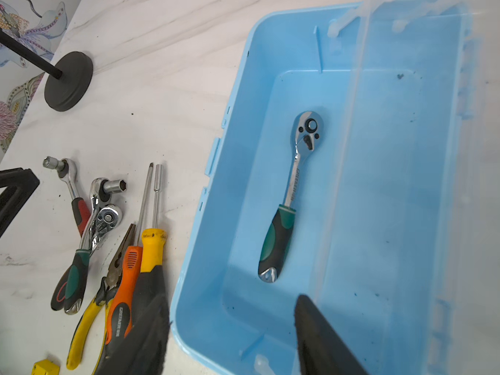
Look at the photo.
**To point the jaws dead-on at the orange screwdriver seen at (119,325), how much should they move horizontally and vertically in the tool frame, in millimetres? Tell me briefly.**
It's 108 millimetres left and 156 millimetres down.

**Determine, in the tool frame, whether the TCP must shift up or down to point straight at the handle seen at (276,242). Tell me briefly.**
Go down.

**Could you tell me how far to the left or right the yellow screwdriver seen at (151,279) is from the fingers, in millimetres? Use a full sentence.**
The lateral shift required before the jaws line up with the yellow screwdriver seen at (151,279) is 78 millimetres left.

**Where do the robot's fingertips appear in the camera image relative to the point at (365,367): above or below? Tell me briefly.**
In the camera image, the robot's fingertips are above the point at (365,367).

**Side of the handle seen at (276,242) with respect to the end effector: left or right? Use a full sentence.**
In this image, the handle seen at (276,242) sits on the gripper's right.

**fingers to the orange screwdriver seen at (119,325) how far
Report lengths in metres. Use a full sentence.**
The separation between the fingertips and the orange screwdriver seen at (119,325) measures 0.212 metres.

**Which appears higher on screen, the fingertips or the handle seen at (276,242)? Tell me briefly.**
The handle seen at (276,242) is higher in the photo.

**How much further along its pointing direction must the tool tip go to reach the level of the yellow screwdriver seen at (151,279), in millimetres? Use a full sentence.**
Looking down the gripper's axis, the fingertips are behind the yellow screwdriver seen at (151,279) by 119 millimetres.

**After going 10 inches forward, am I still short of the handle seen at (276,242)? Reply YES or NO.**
NO

